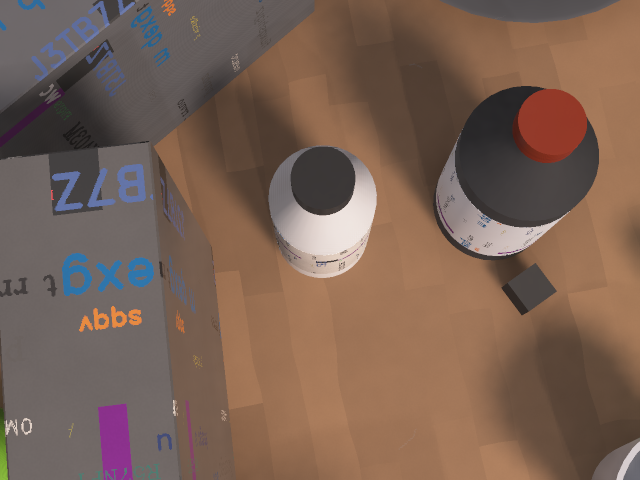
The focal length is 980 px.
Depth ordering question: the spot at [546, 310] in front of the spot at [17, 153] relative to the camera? no
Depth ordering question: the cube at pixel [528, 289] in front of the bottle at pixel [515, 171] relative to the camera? no
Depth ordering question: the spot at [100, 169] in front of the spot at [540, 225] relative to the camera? yes
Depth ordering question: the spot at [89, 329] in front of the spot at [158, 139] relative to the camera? yes
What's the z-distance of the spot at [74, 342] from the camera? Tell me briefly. Roughly 13.8 inches.
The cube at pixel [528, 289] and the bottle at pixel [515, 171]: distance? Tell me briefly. 4.8 inches or so.
